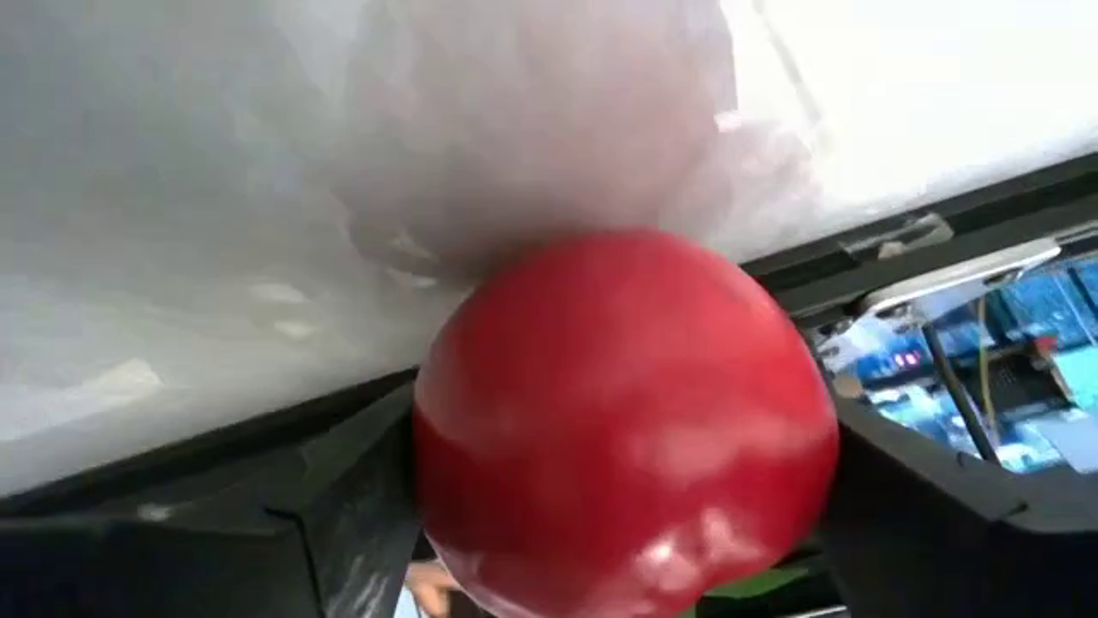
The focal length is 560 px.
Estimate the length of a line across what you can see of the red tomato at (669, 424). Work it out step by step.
Real size ≈ 6.4 cm
Edge pixels: (414, 424), (836, 424)
Apparent size = 836 - 414 = 422 px
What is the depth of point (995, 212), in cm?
16.3
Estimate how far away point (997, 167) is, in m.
0.161
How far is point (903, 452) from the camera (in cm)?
7.5
